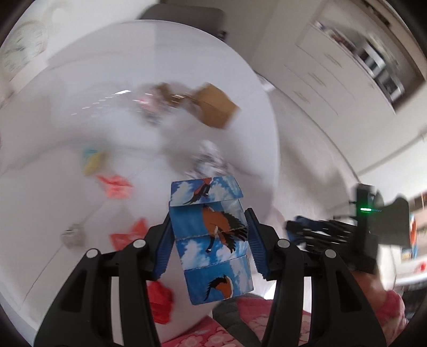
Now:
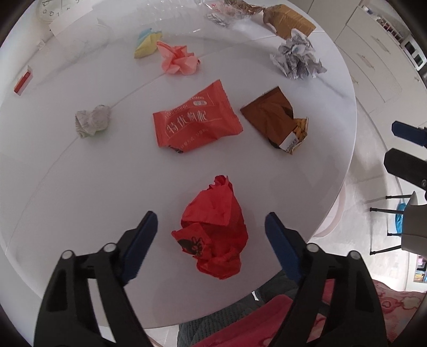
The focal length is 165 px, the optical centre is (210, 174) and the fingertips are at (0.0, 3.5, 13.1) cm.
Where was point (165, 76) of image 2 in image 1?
[111, 200]
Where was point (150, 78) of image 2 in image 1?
[100, 201]
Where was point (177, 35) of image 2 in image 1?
[115, 146]
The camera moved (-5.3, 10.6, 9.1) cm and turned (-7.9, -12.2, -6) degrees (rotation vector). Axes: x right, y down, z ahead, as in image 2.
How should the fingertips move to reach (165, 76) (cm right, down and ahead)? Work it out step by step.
In image 1: (111, 200)
Lens distortion: too large to triangulate
Depth ≈ 16.1 cm
Right of the camera ≈ -5.2 cm
Down from the camera ≈ -11.4 cm
Offset = (right, down, depth) − fingertips = (-5.2, -11.4, 16.1) − (0.0, 3.5, 13.1) = (-5.2, -14.9, 3.0) cm
Between the fingers? no
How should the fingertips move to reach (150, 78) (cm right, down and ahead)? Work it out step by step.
In image 1: (100, 201)
Lens distortion: too large to triangulate
Depth ≈ 16.0 cm
Right of the camera ≈ -7.1 cm
Down from the camera ≈ -11.3 cm
Offset = (right, down, depth) − fingertips = (-7.1, -11.3, 16.0) − (0.0, 3.5, 13.1) = (-7.1, -14.8, 2.9) cm
Between the fingers? no
